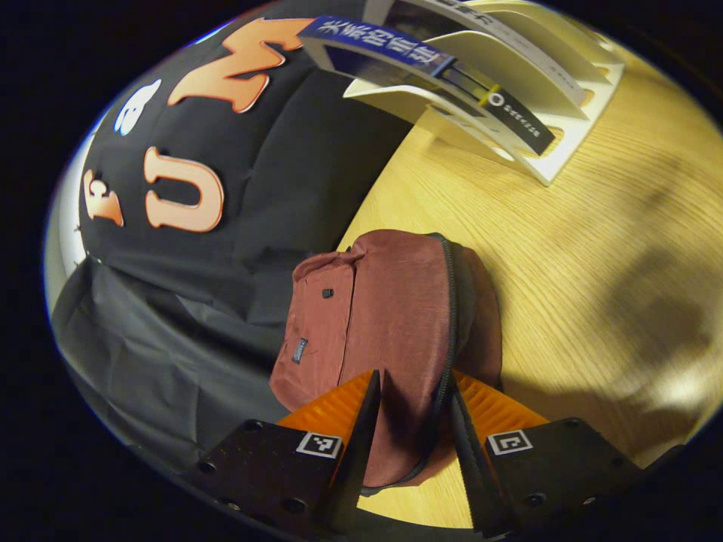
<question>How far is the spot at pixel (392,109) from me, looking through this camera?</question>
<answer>23 centimetres</answer>
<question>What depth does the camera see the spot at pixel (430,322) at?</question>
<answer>12 centimetres</answer>
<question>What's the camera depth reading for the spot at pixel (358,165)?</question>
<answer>60 centimetres</answer>
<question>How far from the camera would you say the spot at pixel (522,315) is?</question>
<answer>14 centimetres</answer>
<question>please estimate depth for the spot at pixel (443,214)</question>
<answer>28 centimetres</answer>
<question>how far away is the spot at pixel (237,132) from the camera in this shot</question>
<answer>44 centimetres</answer>
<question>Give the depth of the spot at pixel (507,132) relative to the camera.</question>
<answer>14 centimetres</answer>
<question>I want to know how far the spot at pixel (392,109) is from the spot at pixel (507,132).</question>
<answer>16 centimetres</answer>
